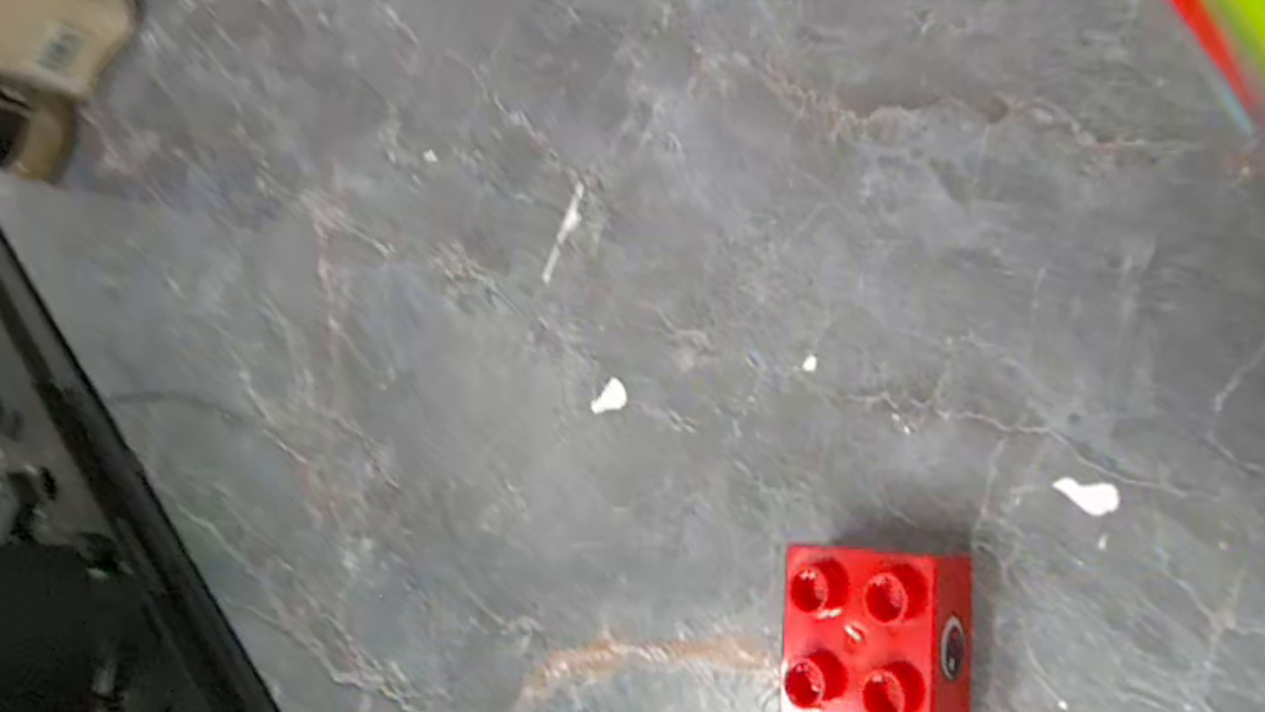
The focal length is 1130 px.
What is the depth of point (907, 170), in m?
0.241
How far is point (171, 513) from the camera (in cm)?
37.2
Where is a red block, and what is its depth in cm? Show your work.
Position in the image: (880, 612)
Opposite edges: (785, 642), (972, 651)
Size in the image = sqrt((972 - 785)**2 + (651 - 642)**2) = 187 px
True size ~ 3.5 cm
Distance = focal length * true size / size in the image = 1130 * 3.5 / 187 = 21.1 cm
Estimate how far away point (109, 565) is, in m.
0.365
